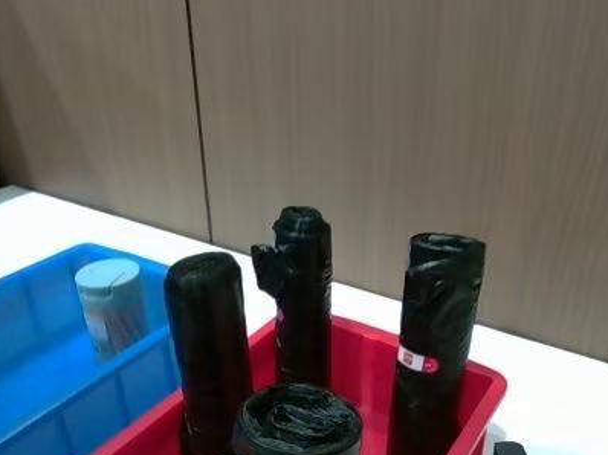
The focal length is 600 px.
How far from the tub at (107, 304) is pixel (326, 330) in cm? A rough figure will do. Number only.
18
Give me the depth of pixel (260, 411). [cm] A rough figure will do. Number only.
23
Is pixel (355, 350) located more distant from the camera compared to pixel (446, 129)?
no
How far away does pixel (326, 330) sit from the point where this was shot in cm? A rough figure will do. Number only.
42
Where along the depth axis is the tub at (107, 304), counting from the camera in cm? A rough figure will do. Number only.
48
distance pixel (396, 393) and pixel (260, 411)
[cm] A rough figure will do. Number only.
17
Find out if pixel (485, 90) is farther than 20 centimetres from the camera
yes
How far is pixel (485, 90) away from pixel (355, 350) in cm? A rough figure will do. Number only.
24
